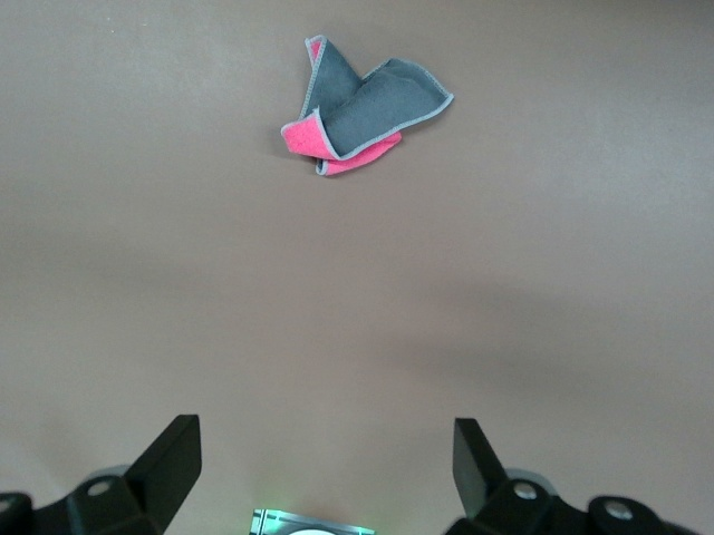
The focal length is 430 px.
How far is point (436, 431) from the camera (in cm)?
62.1
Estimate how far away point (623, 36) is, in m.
0.495
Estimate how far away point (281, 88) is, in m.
0.514
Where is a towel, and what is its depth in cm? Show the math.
Pixel: (350, 122)
Opposite edges: (350, 168), (380, 65)
Size in pixels = sqrt((380 - 350)^2 + (168 - 65)^2) = 107 px
Actual size: about 12.4 cm
Depth = focal length * actual size / size in pixels = 430 * 12.4 / 107 = 49.8 cm
